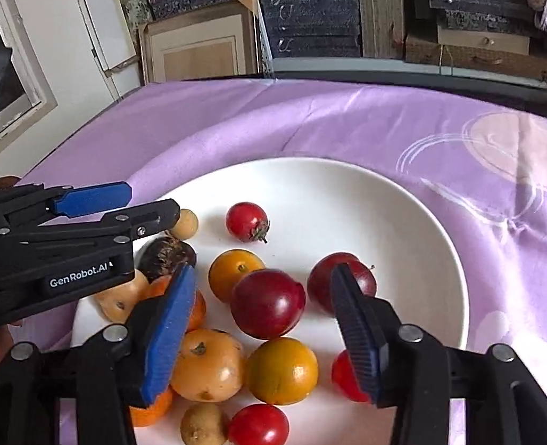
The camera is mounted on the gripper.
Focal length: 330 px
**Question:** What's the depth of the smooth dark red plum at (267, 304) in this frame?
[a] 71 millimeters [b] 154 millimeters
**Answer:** b

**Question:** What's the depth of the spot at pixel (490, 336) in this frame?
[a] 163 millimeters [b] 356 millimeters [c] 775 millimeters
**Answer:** a

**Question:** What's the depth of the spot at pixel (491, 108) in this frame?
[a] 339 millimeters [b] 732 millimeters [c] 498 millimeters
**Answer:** a

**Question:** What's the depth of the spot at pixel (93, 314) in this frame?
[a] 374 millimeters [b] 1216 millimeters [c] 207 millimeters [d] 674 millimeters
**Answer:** c

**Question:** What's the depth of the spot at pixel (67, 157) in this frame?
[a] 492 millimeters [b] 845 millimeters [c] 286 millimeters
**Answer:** a

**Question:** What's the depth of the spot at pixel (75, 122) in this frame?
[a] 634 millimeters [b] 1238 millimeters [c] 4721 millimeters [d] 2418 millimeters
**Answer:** b

